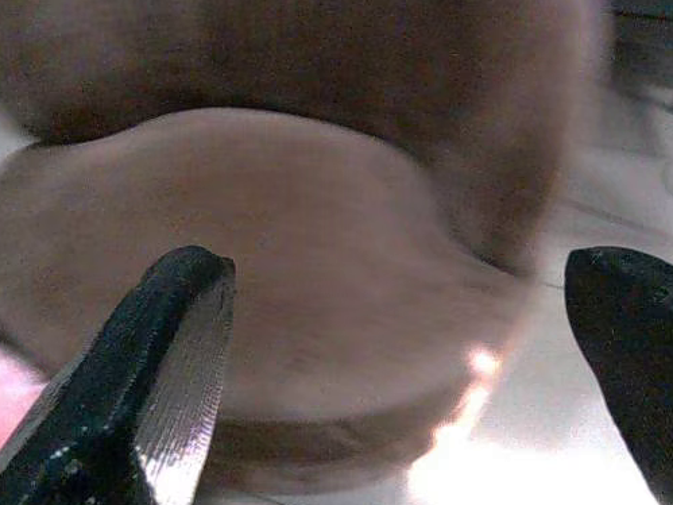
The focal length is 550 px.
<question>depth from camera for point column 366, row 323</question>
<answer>55.8 centimetres</answer>
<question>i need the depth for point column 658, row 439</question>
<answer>7.4 centimetres</answer>
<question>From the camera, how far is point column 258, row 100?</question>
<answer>84.9 centimetres</answer>
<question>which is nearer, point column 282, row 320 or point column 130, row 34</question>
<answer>point column 282, row 320</answer>
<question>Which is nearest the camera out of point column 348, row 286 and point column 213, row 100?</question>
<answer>point column 348, row 286</answer>
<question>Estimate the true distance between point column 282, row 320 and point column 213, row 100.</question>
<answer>46.3 centimetres</answer>
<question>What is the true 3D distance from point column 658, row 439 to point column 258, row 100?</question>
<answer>83.4 centimetres</answer>
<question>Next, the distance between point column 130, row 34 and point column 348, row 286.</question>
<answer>54.8 centimetres</answer>
